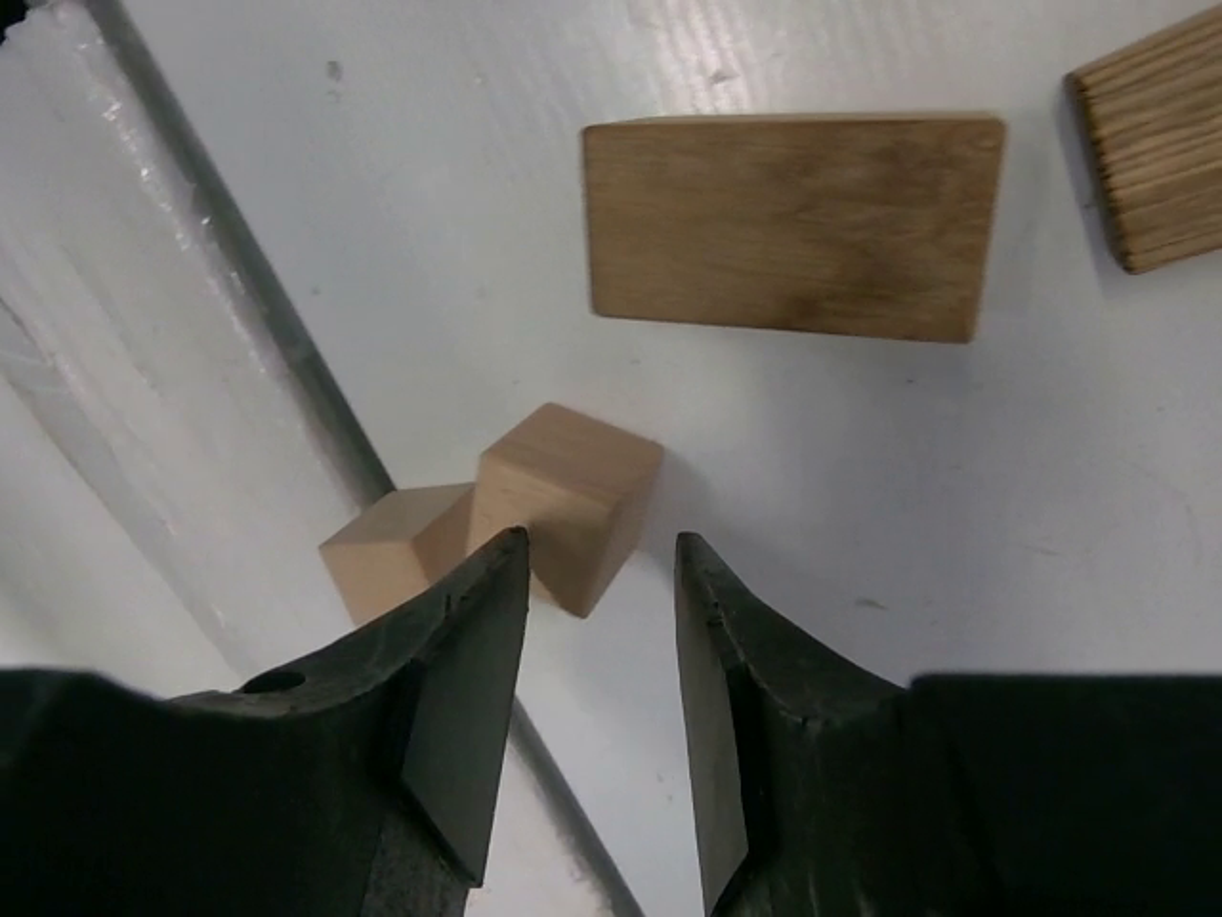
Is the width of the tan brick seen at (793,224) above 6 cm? No
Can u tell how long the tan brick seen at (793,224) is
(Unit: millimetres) ~59 mm
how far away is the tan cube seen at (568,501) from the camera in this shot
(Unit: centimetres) ~14.4 cm
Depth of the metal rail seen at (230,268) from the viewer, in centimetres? ~18.8 cm
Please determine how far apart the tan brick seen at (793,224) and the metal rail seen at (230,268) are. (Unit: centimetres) ~14.9 cm
